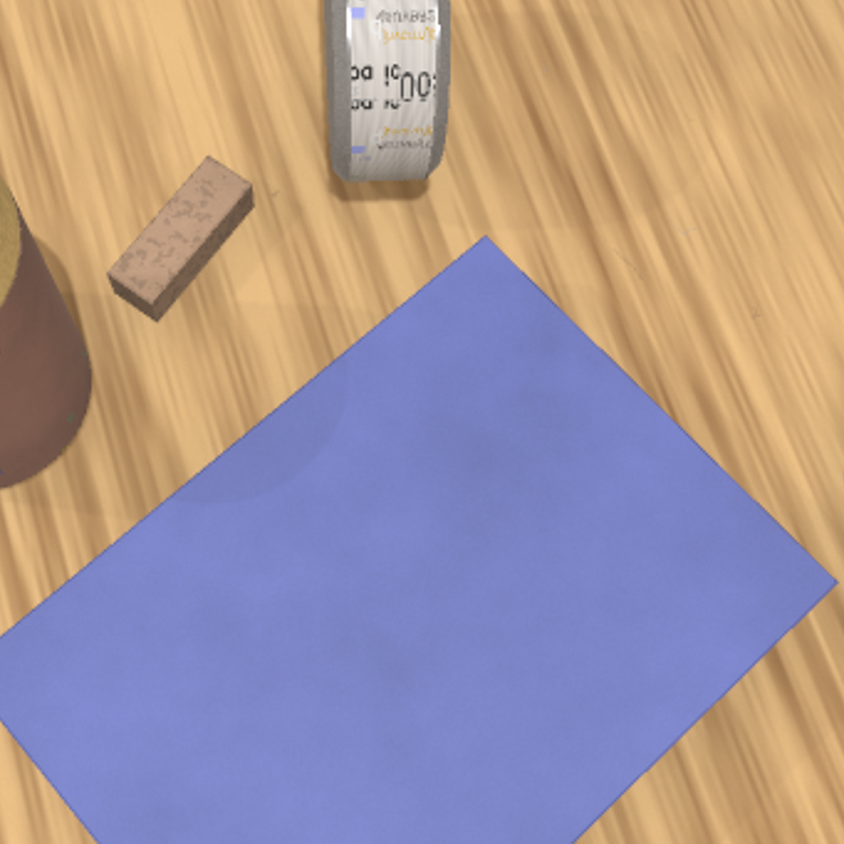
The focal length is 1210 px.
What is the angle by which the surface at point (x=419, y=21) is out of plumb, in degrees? 64
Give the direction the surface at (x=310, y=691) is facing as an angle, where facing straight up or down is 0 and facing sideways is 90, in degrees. 0
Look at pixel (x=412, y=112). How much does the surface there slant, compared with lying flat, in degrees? 62
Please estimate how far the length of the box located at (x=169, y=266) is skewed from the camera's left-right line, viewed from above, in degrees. 55
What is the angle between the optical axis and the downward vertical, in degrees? 19
